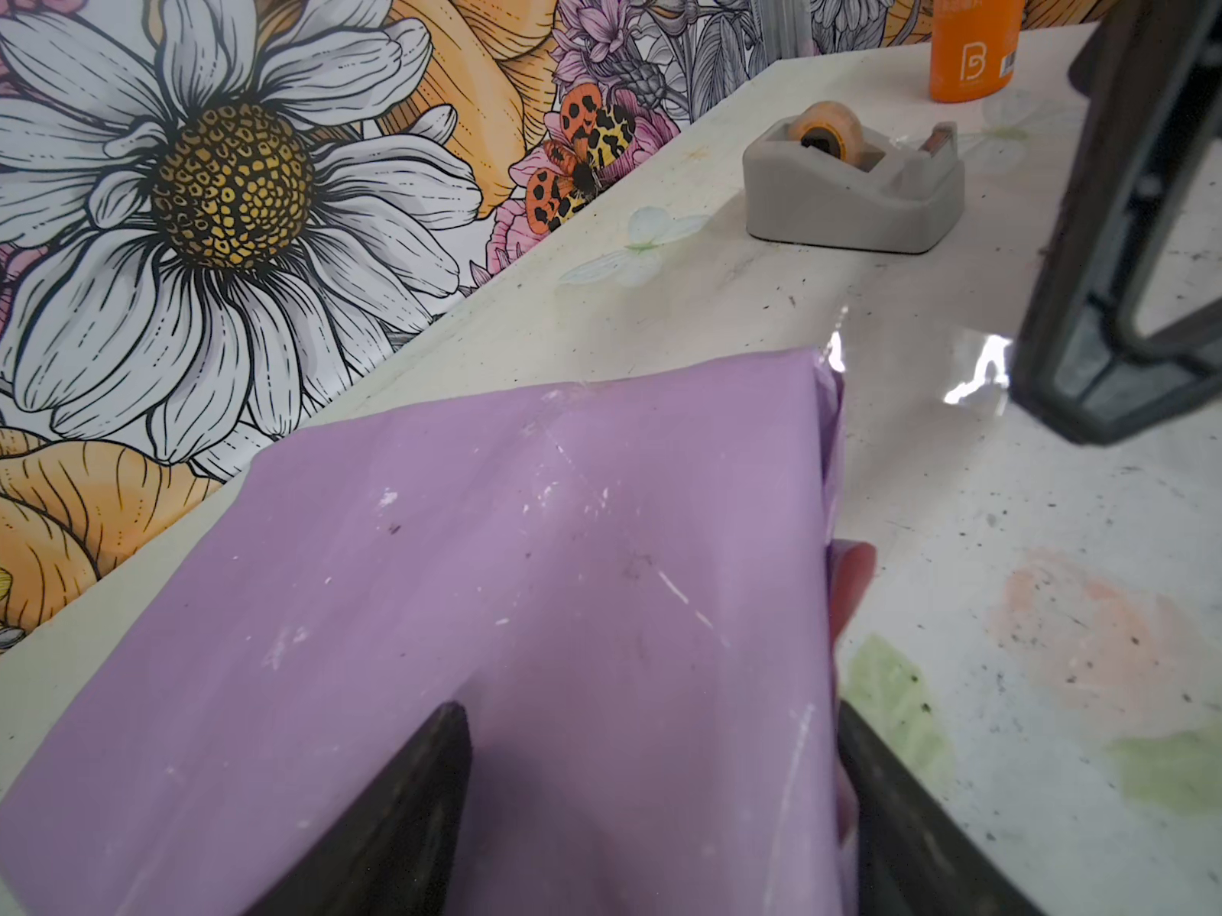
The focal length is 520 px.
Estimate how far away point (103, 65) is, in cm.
28.5
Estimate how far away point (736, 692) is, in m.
0.082
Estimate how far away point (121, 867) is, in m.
0.102
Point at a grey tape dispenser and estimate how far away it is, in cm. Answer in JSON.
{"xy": [852, 189], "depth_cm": 27.8}
